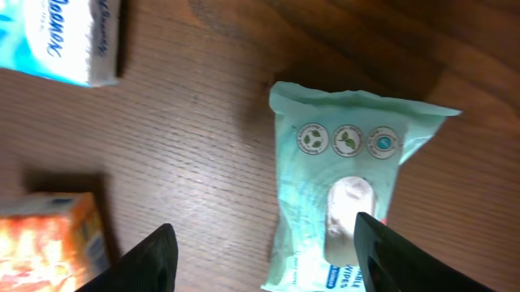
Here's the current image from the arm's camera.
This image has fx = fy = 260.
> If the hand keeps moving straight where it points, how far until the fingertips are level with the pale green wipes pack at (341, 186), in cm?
About 2.6 cm.
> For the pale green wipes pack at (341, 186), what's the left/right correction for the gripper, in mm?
37 mm right.
